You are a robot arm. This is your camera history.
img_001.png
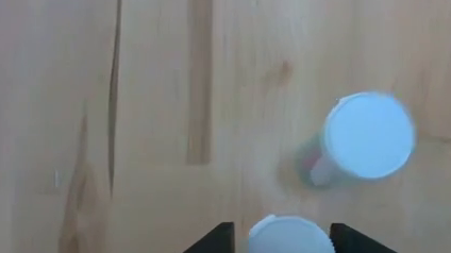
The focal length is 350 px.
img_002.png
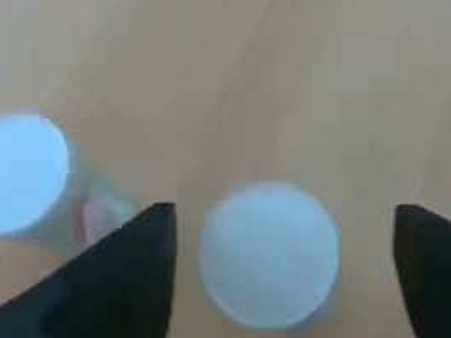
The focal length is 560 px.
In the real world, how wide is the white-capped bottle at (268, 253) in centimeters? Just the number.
2.5
